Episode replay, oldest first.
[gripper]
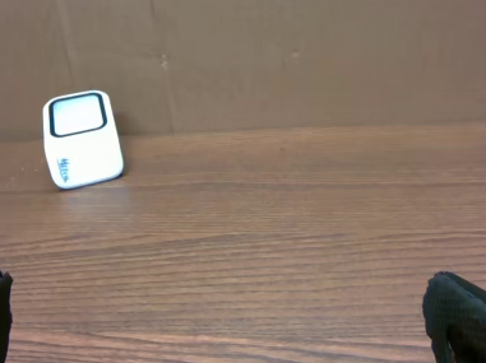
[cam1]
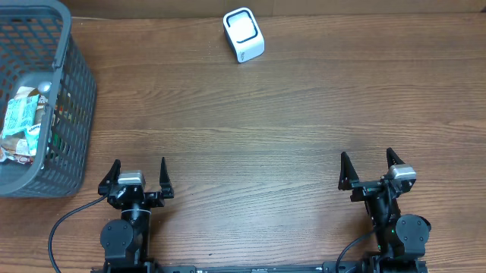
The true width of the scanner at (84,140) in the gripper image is 9.0 cm.
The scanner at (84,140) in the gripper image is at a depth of 51.4 cm.
